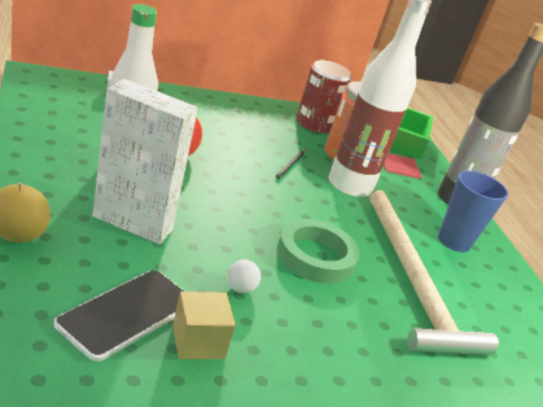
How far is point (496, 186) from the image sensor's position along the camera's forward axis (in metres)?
1.011

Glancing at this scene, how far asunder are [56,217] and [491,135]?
0.656 metres

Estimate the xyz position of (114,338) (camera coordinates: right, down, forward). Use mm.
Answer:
(-162, 139, 689)

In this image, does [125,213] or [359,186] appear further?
[359,186]

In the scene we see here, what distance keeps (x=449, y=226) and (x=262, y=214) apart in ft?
0.919

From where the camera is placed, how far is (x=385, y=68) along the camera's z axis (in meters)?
0.986

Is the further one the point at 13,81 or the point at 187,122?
the point at 13,81

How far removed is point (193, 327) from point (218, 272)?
16.4 cm

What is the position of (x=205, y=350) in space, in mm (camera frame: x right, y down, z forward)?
(-69, 154, 700)

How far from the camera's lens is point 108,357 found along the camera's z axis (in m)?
0.675

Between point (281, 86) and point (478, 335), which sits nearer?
point (478, 335)

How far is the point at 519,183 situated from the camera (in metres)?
2.794

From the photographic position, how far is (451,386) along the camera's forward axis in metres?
0.768

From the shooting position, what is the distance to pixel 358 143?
104.0 centimetres

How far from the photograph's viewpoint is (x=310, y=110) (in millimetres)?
1215

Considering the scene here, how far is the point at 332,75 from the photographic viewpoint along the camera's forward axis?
1.178m

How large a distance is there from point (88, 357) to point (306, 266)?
1.009ft

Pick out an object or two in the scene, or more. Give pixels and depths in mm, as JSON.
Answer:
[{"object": "hammer", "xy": [428, 296], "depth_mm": 868}, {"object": "ball", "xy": [244, 276], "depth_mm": 789}, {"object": "can", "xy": [322, 96], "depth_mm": 1195}]
